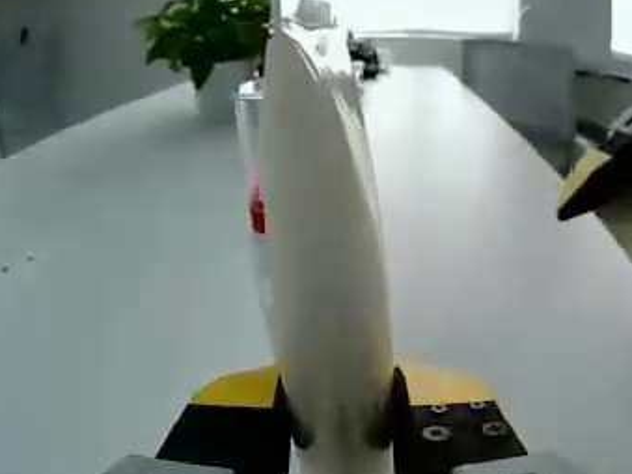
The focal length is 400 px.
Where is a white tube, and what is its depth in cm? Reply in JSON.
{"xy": [323, 284], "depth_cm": 7.8}
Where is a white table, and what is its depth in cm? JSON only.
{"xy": [28, 338], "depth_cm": 22.8}
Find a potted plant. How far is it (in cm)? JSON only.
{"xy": [209, 25], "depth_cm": 75.5}
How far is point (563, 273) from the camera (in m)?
0.280
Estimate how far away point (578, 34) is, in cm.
174.5
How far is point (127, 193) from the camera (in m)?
0.482
